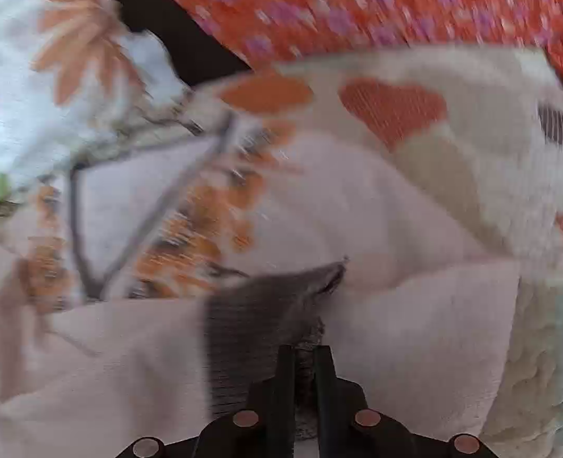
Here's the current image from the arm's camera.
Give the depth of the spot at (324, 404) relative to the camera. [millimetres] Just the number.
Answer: 79
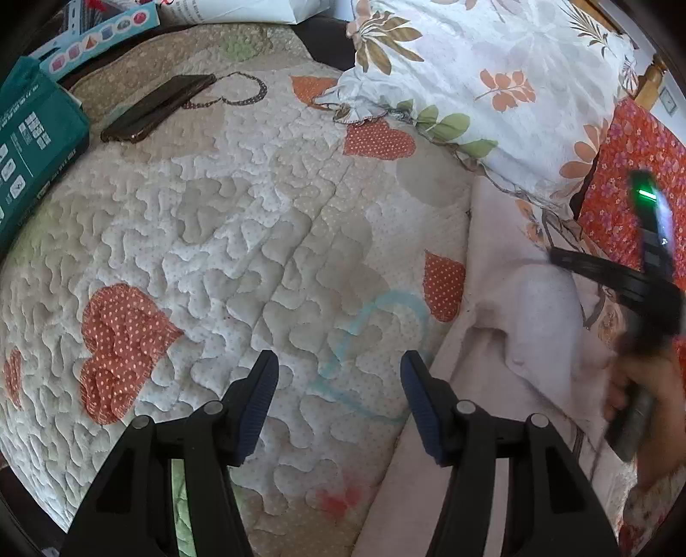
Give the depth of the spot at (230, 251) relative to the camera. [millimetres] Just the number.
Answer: 166
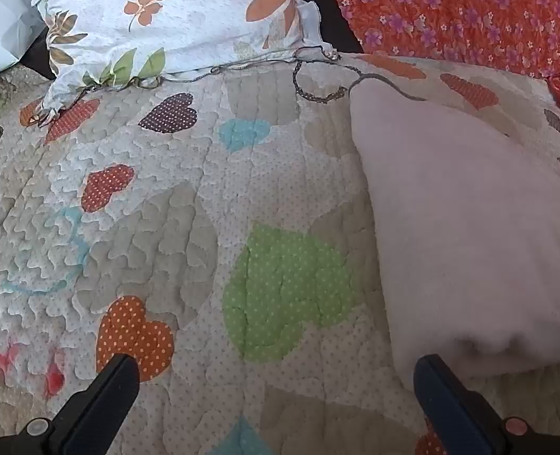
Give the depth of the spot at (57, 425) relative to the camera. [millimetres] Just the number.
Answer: 57
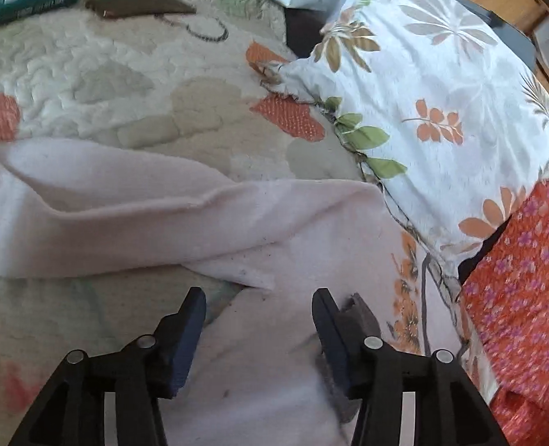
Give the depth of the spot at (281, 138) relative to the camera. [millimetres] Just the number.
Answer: 241
